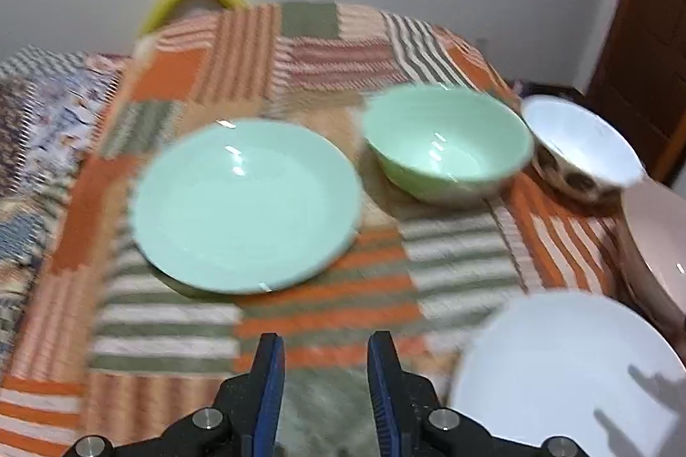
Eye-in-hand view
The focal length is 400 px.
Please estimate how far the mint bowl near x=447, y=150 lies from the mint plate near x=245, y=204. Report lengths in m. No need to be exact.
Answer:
Approximately 0.20 m.
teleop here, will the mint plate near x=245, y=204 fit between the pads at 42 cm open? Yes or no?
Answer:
Yes
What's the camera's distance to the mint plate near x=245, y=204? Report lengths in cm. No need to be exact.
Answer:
It's about 32 cm away.
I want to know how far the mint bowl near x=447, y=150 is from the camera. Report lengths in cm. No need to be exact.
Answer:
Close to 36 cm.
